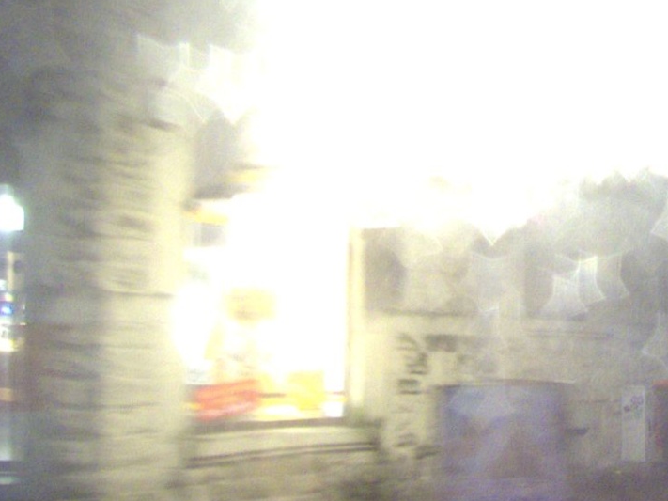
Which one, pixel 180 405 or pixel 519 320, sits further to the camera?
pixel 519 320

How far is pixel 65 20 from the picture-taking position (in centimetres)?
182

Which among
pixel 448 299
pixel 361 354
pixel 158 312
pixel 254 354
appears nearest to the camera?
pixel 158 312

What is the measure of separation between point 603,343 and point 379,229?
3331mm

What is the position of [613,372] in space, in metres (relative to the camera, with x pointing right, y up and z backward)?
(3.15, -1.31, -10.13)

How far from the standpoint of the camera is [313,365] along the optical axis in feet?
26.0

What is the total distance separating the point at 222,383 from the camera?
24.1 ft

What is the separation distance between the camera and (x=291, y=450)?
7.36 metres

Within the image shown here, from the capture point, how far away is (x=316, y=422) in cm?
766

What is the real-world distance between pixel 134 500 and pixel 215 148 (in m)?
2.43

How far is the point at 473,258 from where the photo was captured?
907cm

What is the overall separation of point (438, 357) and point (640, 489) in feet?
7.67

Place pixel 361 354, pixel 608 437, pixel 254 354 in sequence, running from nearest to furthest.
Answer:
pixel 254 354, pixel 361 354, pixel 608 437

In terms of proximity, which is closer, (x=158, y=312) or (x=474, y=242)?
(x=158, y=312)

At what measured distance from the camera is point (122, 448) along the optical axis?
6.49 meters

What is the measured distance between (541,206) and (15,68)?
8.75 m

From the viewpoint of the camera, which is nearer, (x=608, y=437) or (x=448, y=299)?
(x=448, y=299)

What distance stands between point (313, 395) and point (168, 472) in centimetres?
160

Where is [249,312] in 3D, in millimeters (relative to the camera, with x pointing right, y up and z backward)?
(-649, -484, -7607)

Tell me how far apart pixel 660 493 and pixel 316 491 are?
128 inches

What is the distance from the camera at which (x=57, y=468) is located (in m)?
6.54

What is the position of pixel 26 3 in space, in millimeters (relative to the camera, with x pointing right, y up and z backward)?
(-514, 401, -1765)

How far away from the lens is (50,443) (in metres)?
6.56
